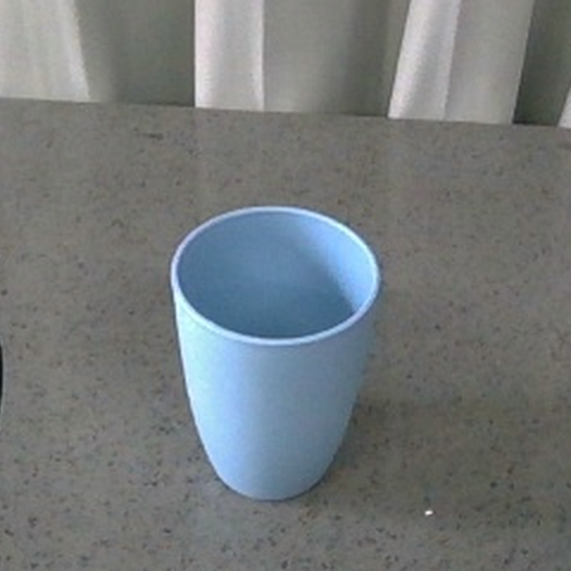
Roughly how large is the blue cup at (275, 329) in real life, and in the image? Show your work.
Physical size ~ 12.0 cm
Opposite edges: (275, 208), (275, 500)
Size in pixels = 500 - 208 = 292 px
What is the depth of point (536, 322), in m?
0.49
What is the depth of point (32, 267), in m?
0.52
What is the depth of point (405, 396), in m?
0.45
